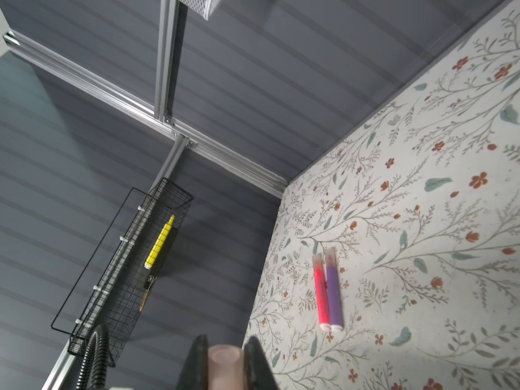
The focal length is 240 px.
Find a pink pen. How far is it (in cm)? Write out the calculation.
Pixel: (321, 293)
Edge pixels: (316, 254), (325, 331)
Apparent size = √((325 - 316)² + (331 - 254)²) = 78 px
Actual size ≈ 12.8 cm
Distance = focal length · actual size / apparent size = 240 · 12.8 / 78 = 39.4 cm
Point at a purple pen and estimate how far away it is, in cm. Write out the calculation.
Pixel: (331, 254)
Edge pixels: (329, 248), (337, 330)
Apparent size = √((337 - 329)² + (330 - 248)²) = 82 px
Actual size ≈ 13.1 cm
Distance = focal length · actual size / apparent size = 240 · 13.1 / 82 = 38.3 cm
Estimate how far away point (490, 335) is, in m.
0.197
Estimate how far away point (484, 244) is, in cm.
22.6
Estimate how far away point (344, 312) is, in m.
0.348
